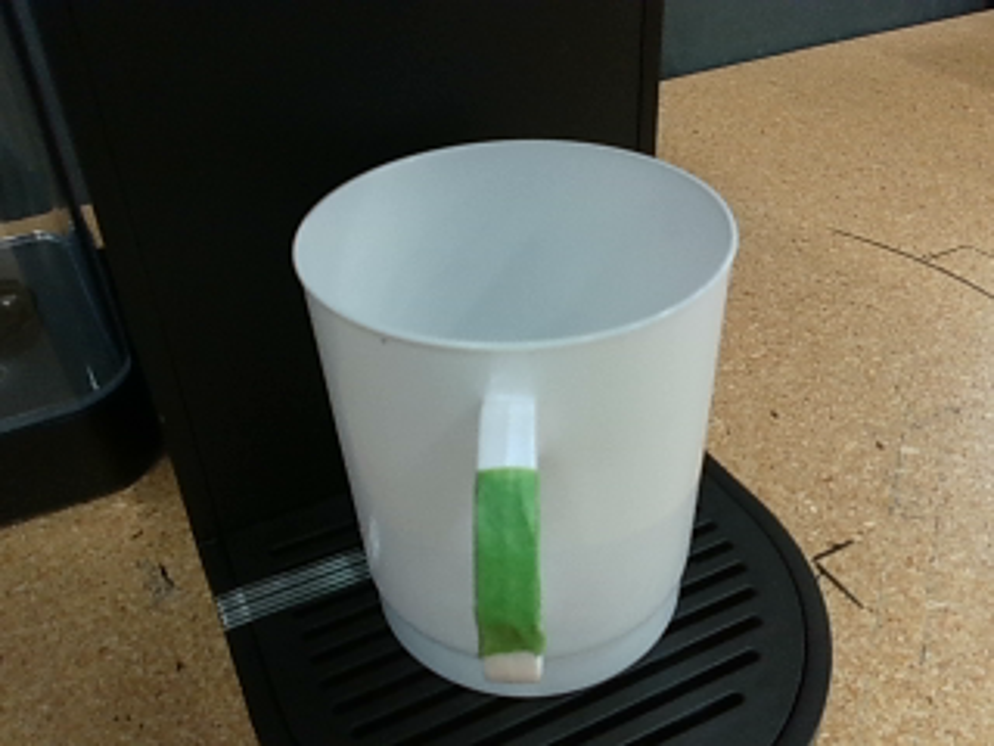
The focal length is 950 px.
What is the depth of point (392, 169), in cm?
17.5
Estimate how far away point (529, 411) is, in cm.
13.0
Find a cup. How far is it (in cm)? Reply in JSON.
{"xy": [517, 296], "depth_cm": 19.5}
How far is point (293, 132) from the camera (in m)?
0.174
